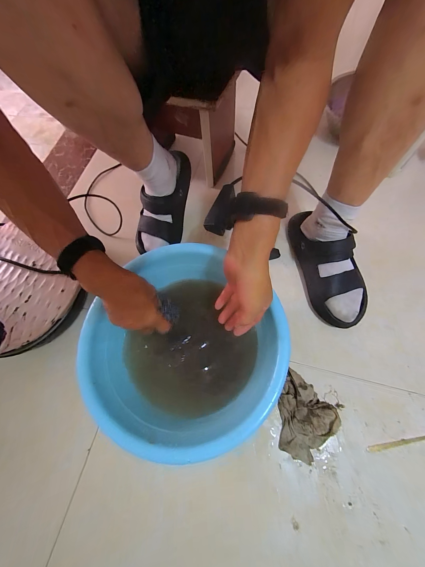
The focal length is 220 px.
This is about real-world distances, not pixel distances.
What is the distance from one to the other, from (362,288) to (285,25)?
1.469ft

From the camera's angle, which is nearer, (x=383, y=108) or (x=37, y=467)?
(x=383, y=108)

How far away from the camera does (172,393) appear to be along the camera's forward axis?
38.9 centimetres

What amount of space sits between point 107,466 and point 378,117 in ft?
2.228

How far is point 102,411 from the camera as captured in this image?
31.1 centimetres

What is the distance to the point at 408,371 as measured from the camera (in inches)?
17.26

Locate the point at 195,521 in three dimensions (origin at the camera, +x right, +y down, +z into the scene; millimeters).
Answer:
(-28, 389, 353)

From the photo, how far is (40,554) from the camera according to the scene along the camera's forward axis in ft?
1.151

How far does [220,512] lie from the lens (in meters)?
0.359

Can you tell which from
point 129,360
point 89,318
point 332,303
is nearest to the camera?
point 89,318

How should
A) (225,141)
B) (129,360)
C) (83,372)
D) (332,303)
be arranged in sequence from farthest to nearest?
1. (225,141)
2. (332,303)
3. (129,360)
4. (83,372)

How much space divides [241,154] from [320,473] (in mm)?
834

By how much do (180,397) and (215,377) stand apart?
2.97 inches

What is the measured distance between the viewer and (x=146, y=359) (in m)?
0.416

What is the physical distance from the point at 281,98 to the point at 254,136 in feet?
0.151

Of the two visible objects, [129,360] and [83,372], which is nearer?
[83,372]

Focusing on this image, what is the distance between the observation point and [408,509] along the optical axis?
1.170ft

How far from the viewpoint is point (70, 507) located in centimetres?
36.9

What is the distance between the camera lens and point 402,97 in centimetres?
24.9

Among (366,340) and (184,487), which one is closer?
(184,487)

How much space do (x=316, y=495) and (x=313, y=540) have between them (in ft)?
0.184

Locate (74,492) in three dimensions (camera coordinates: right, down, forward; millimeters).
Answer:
(-241, 366, 378)

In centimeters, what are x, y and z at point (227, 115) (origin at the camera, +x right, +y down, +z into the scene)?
(3.9, -44.1, 56.7)
